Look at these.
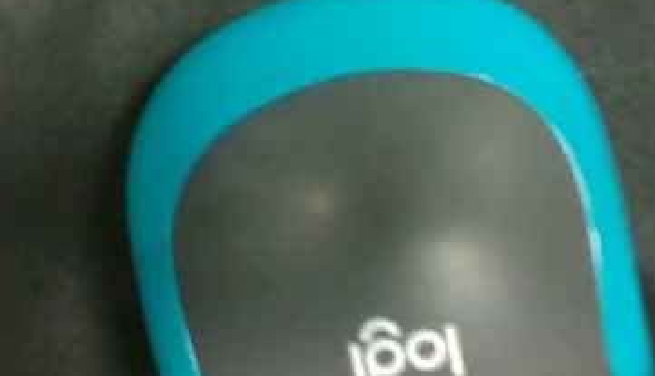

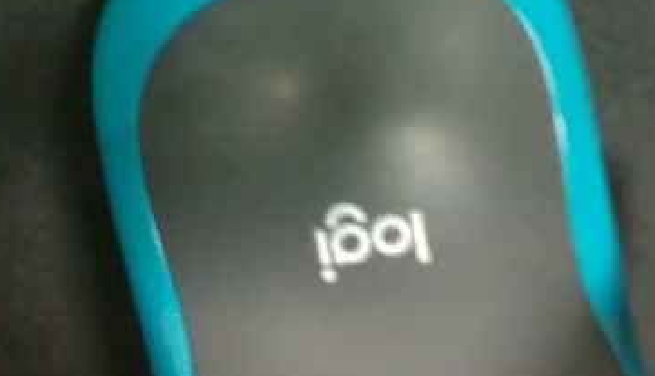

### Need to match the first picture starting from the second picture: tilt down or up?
Up

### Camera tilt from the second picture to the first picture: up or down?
Up

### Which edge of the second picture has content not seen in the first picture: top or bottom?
Bottom

